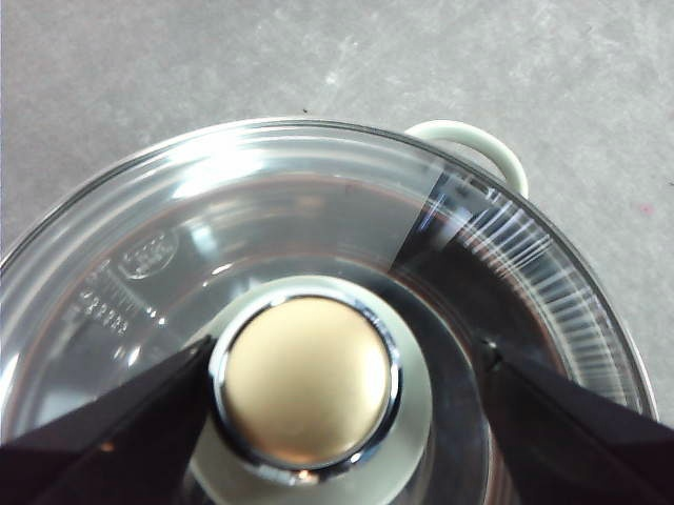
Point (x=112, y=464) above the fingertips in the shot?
no

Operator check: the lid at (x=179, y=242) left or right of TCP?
left

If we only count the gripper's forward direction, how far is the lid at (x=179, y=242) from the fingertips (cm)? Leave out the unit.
8.7

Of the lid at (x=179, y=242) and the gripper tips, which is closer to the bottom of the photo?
the gripper tips

